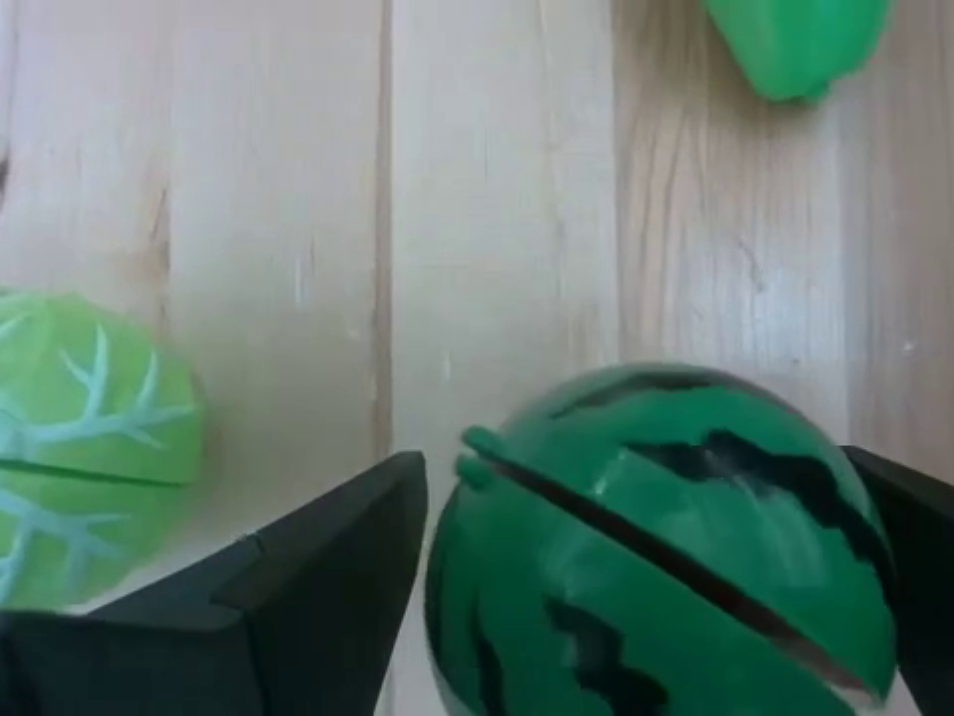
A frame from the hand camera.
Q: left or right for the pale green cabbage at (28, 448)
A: Left
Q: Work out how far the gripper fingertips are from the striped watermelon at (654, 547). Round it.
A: Approx. 5 centimetres
